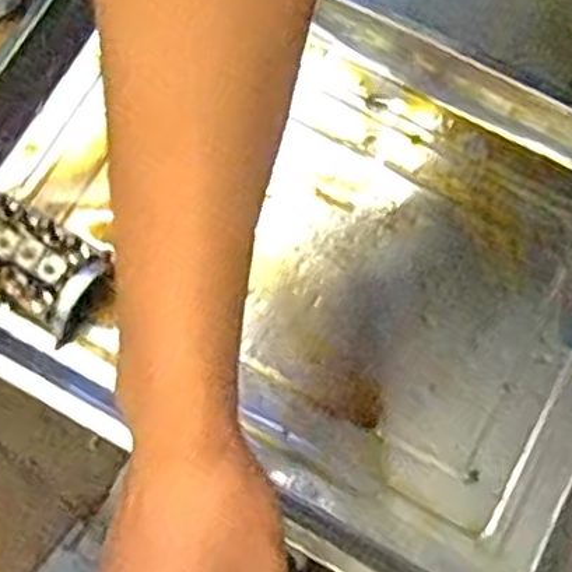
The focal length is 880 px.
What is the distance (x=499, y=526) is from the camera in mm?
537

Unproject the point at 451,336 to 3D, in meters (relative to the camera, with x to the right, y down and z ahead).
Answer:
(0.110, 0.034, 0.590)

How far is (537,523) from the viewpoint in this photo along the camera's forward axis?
536mm

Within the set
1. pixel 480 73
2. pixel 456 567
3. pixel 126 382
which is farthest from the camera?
pixel 480 73

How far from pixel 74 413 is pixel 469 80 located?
1.185ft

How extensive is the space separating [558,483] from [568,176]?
8.27 inches

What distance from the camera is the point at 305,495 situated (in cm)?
55.2

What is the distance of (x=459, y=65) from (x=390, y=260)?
0.511 ft

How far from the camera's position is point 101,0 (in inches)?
12.63

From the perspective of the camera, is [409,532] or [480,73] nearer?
[409,532]

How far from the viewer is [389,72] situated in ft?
2.08

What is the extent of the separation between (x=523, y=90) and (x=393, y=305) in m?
0.19

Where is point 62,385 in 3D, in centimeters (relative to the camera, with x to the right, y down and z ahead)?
(-14.7, 6.5, 58.4)

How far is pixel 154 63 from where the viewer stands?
1.060 feet

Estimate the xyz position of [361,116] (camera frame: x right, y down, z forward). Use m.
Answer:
(0.054, -0.121, 0.627)

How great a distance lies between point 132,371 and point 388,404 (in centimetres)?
24.3

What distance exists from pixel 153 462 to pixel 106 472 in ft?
0.66

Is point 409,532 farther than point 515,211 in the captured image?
No

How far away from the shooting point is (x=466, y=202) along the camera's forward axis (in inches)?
24.33

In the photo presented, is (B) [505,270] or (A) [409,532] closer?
(A) [409,532]

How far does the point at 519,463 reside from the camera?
55.2 cm

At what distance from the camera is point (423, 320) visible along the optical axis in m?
0.60

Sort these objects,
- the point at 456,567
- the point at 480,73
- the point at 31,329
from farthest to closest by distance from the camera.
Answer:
the point at 480,73 > the point at 31,329 > the point at 456,567
